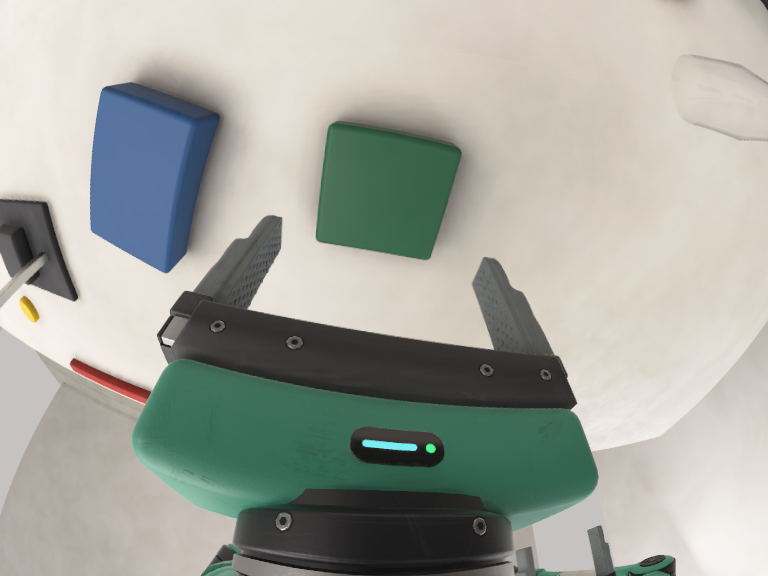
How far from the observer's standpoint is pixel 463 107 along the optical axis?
206 millimetres

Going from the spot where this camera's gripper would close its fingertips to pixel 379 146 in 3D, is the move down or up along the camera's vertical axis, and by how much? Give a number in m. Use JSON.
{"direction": "up", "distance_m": 0.080}

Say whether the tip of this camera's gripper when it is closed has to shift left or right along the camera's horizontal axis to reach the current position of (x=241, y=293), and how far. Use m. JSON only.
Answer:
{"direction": "left", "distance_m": 0.055}

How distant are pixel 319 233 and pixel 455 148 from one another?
12.6 centimetres

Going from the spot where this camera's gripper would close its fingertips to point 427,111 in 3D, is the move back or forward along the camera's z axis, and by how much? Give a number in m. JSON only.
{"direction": "forward", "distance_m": 0.046}

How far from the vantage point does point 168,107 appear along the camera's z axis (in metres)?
0.16

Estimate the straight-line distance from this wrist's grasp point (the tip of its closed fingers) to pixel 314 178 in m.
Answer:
0.12

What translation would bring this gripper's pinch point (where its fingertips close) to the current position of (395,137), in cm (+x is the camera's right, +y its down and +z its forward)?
(0.9, -8.6, 3.3)

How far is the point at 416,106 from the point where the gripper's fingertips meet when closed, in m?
0.13

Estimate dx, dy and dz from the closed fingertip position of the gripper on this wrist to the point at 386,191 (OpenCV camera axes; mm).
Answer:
(3, -52, 57)

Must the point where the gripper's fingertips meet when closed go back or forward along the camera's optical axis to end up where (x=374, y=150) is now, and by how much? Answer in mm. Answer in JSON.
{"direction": "forward", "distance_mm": 39}

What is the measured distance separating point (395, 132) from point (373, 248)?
0.10 meters

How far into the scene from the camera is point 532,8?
147 mm

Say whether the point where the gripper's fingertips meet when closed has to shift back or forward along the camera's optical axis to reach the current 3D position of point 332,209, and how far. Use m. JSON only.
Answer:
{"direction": "forward", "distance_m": 0.066}

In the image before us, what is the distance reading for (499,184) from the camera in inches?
9.59

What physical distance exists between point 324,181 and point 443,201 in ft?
0.30

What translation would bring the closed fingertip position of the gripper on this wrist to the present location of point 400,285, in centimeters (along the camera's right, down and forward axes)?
(1.8, 1.7, 14.6)

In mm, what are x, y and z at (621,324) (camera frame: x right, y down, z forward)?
(345, 53, 347)

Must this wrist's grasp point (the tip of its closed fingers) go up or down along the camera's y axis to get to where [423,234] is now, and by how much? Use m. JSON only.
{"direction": "up", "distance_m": 0.023}

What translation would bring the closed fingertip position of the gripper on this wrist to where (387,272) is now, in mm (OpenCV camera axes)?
(4, 5, 137)
